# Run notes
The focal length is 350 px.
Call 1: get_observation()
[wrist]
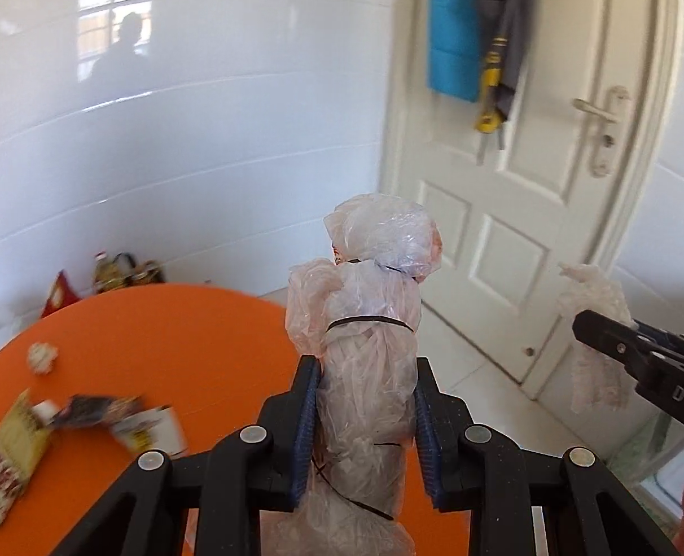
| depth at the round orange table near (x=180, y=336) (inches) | 17.8 |
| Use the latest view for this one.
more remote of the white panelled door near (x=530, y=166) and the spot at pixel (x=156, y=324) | white panelled door near (x=530, y=166) |
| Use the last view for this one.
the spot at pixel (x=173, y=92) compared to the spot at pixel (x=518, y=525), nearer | spot at pixel (x=518, y=525) |
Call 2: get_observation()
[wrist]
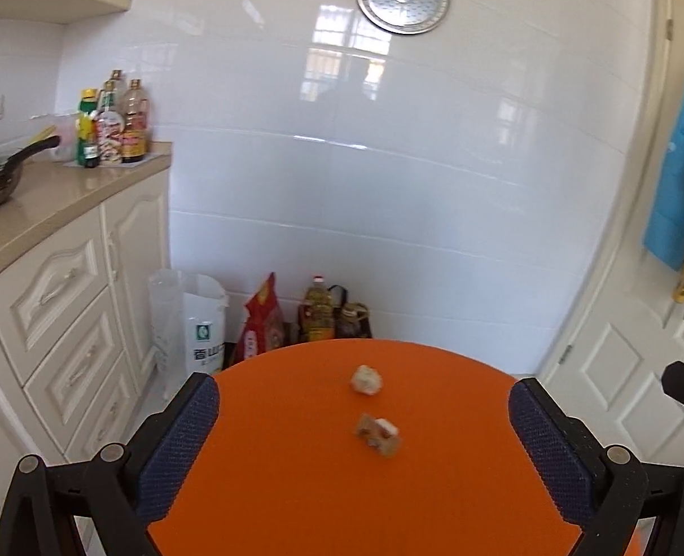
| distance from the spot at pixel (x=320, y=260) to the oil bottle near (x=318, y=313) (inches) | 9.1 |
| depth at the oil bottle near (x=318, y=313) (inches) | 58.9 |
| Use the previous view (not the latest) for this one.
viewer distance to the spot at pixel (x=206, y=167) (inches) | 45.7 |
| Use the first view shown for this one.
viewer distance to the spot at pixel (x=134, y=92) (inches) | 33.9 |
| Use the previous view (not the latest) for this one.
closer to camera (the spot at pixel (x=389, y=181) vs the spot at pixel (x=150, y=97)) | spot at pixel (x=150, y=97) |
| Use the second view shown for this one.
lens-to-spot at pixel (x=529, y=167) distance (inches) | 54.5 |
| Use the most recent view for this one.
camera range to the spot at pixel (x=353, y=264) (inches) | 61.5 |
